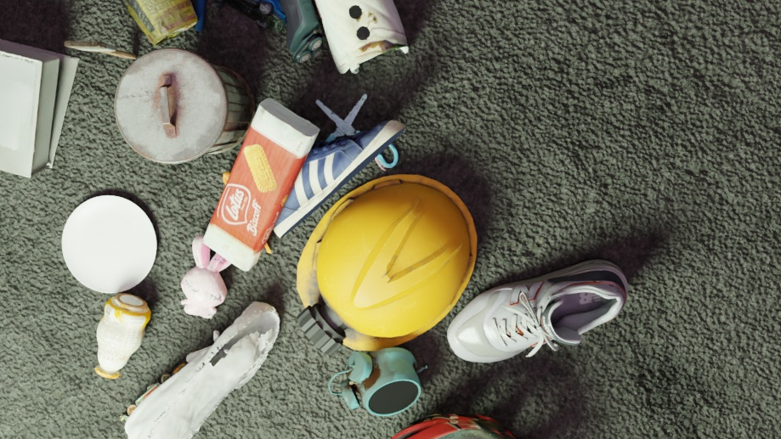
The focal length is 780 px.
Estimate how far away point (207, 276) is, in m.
1.02
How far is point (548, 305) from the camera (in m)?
0.91
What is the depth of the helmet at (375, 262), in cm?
97.5
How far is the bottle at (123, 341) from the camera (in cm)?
105.3
